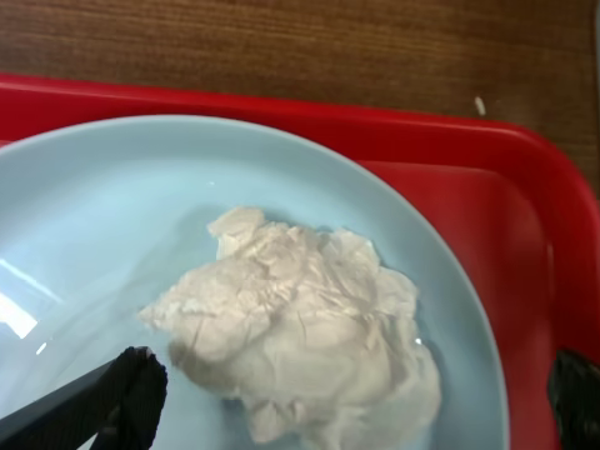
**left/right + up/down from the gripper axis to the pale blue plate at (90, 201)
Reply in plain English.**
Move 8 cm to the left and 3 cm up.

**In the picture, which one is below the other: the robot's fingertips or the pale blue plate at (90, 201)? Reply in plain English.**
In the picture, the robot's fingertips are below the pale blue plate at (90, 201).

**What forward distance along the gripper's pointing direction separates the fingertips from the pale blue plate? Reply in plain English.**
The pale blue plate is 4 cm ahead.

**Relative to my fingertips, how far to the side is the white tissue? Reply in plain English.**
My estimate is 2 cm to the left.

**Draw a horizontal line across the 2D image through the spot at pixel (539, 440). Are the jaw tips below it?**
No.

